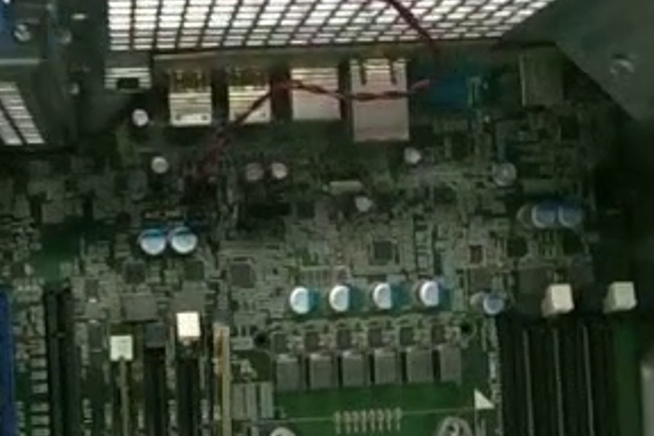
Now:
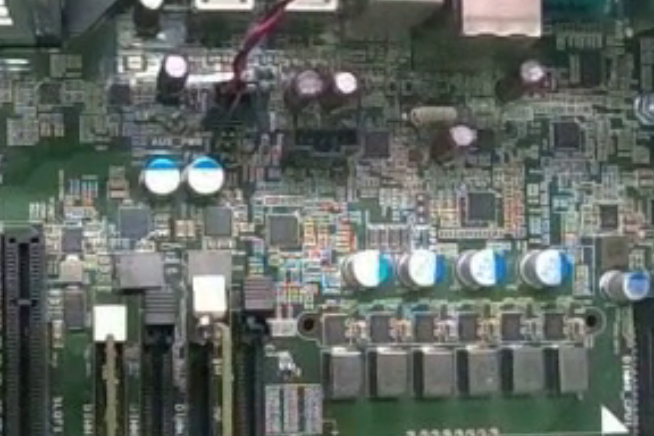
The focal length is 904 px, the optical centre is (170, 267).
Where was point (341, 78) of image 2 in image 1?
[276, 167]
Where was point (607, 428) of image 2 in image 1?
[479, 405]
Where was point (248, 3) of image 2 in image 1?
[208, 120]
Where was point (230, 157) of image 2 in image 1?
[201, 223]
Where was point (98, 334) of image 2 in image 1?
[113, 356]
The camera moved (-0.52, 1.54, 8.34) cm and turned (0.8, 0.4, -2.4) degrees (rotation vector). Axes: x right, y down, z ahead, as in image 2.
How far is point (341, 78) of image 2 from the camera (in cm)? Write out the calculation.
Same point in image 1: (276, 167)
Lens distortion: small
Without the rotation = (276, 167) rotated by (-0.8, -0.4, 2.4) degrees = (273, 184)
Disparity in y = 184 - 78 = 106 px
Pixels from centre = 184 - 267 = -83 px
Depth = (focal length * move down - pixels from centre * move ahead) / disparity = (904 * 1.54 - (-83) * 8.34) / 106 = (1392.16 - (-692.22)) / 106 = 2084.38 / 106 = 19.7 cm
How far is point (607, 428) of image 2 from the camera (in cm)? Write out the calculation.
Same point in image 1: (479, 405)
Lens distortion: small
Without the rotation = (479, 405) rotated by (-0.8, -0.4, 2.4) degrees = (466, 430)
Disparity in x = 466 - 607 = -141 px
Pixels from centre = 466 - 170 = 296 px
Depth = (focal length * move right - pixels from centre * move ahead) / disparity = (904 * (-0.52) - 296 * 8.34) / (-141) = (-470.08 - 2468.64) / (-141) = -2938.72 / (-141) = 20.8 cm
